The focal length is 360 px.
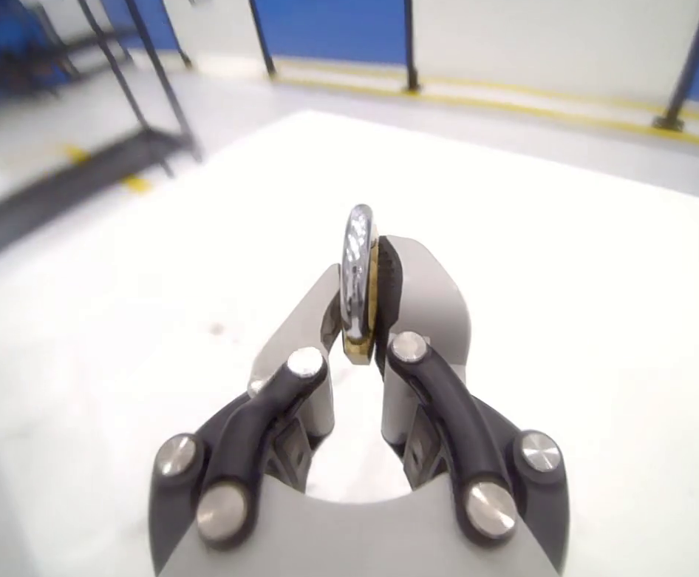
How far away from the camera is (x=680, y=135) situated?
4.598 ft

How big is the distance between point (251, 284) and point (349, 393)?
6.07 inches

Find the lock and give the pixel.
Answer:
[359, 251]

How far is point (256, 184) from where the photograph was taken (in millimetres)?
488

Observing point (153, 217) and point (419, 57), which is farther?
point (419, 57)

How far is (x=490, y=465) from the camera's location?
0.07 metres

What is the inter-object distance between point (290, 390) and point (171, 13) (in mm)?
4381

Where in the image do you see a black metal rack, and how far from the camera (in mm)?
[146, 143], 1163 mm

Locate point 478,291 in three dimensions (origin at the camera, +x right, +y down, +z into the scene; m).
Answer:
(0.113, 0.002, 0.307)

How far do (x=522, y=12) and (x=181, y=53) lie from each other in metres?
3.33

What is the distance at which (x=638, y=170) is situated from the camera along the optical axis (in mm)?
1313

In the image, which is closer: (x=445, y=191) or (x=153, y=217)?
(x=445, y=191)

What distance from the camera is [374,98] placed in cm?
222.5

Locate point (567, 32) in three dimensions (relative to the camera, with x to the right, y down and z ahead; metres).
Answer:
(1.068, -1.254, 1.559)

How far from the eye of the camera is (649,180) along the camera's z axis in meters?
1.26

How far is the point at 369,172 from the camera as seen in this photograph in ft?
1.54

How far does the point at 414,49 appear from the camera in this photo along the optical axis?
212.8 cm

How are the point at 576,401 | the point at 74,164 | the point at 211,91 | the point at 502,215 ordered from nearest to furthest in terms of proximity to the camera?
the point at 576,401 < the point at 502,215 < the point at 74,164 < the point at 211,91

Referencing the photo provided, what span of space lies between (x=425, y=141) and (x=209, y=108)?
106.61 inches
